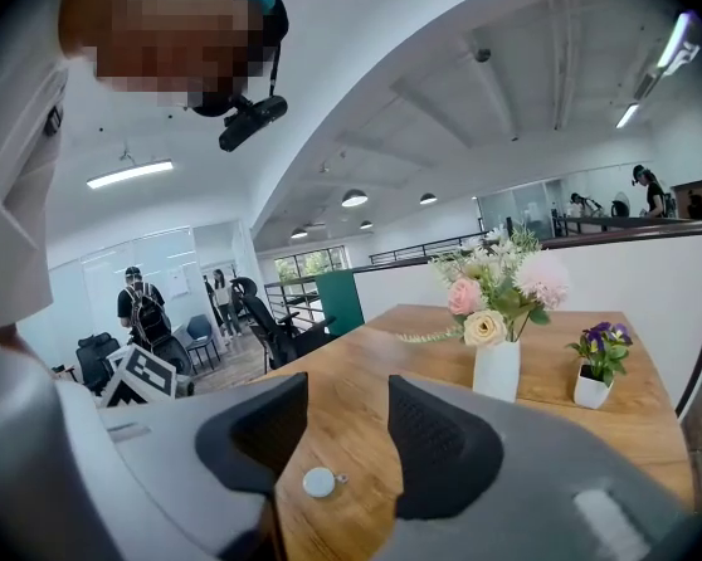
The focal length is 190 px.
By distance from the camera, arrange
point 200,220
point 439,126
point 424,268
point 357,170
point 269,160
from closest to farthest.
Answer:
point 424,268 → point 269,160 → point 200,220 → point 439,126 → point 357,170

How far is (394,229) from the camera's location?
595.4cm

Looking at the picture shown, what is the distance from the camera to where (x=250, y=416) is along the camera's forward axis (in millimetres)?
50

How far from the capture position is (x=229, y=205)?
301.1 centimetres

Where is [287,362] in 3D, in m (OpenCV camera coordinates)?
(-0.457, 0.594, 1.269)

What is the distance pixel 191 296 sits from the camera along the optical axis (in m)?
2.70

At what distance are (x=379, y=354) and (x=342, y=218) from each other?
220.21 inches

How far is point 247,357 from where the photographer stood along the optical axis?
2.59 m

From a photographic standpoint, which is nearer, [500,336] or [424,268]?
[500,336]

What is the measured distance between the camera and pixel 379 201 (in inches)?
230.47

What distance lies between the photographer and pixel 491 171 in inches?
152.54

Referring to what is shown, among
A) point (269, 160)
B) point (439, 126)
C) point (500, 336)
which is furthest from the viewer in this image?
point (439, 126)

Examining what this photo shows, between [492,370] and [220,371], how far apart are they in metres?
3.09

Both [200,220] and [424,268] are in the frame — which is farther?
[200,220]

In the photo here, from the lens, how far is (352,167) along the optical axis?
4.22 m

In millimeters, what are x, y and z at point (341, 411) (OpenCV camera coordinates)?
(-20, 294, 376)

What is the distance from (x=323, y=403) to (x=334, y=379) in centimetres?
9.6

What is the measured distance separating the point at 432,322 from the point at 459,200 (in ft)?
17.82

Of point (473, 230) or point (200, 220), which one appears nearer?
point (200, 220)

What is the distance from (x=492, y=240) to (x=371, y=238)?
590.9 centimetres

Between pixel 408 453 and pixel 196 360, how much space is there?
372.5 cm

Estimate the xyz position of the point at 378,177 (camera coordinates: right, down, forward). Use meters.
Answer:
(0.774, -2.919, 5.042)

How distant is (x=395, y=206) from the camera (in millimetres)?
5830
